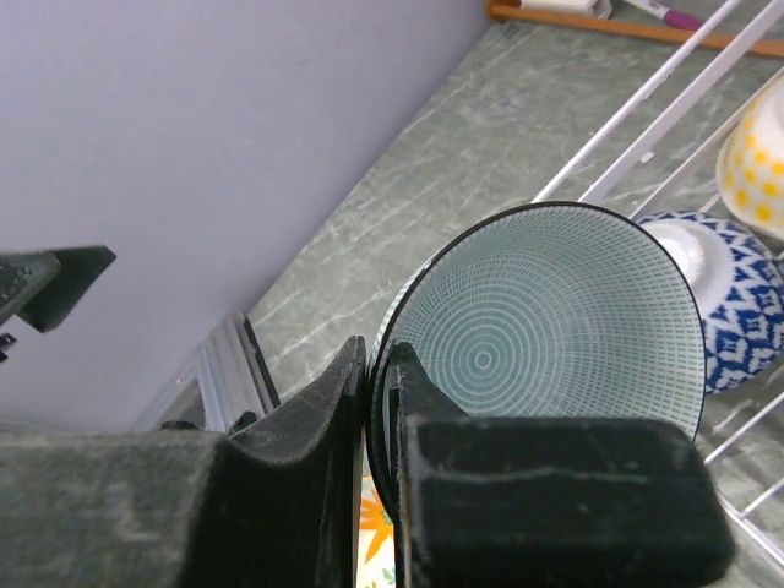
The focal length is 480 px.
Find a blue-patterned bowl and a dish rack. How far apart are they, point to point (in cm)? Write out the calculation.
Blue-patterned bowl: at (730, 272), depth ≈ 24.0 cm
Dish rack: at (739, 429), depth ≈ 28.4 cm
Difference in the image plane ≈ 9.9 cm
Depth difference = 28.4 - 24.0 = 4.4 cm
Total distance = sqrt(difference in the image plane^2 + depth difference^2) = sqrt(9.9^2 + 4.4^2) = 10.8 cm
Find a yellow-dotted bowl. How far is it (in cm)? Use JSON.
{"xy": [750, 168], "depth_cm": 27.0}
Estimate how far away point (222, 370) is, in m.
0.661
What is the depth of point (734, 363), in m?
0.244
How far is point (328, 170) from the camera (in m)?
0.666
